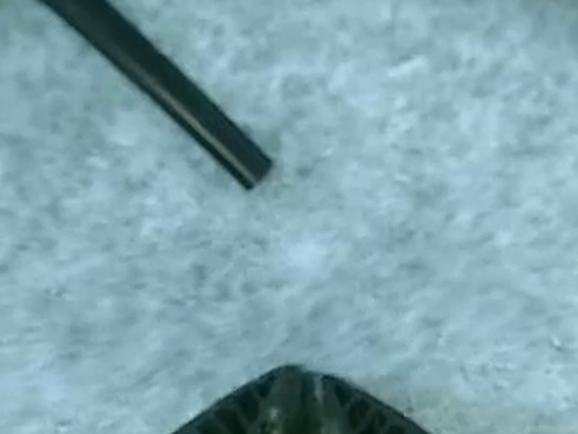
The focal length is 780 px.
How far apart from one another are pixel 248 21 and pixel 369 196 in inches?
1.01

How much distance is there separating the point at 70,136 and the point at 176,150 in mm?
13

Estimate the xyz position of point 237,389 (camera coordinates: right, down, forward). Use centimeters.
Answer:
(-0.7, 2.4, 11.1)

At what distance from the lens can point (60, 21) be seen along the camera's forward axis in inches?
3.69

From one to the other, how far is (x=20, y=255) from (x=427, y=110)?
0.06 metres

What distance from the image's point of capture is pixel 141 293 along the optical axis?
0.360ft

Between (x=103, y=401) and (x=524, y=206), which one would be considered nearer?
(x=524, y=206)

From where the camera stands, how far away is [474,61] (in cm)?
8.9

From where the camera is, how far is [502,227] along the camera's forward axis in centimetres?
9.8

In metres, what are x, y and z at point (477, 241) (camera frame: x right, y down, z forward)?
(0.024, 0.003, 0.099)

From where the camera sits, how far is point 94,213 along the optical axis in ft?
0.34

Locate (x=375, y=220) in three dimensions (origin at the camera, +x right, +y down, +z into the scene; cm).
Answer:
(1.1, 0.0, 10.0)

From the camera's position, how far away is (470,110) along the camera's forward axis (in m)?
0.09

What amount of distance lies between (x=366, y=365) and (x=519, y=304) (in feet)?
0.08

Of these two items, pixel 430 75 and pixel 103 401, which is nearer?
pixel 430 75

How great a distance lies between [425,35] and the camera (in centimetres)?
8.9

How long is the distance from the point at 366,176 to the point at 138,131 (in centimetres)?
2.9

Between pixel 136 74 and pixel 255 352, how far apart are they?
4.3 centimetres

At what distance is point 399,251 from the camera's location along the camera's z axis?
0.10 metres

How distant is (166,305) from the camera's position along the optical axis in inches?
4.34
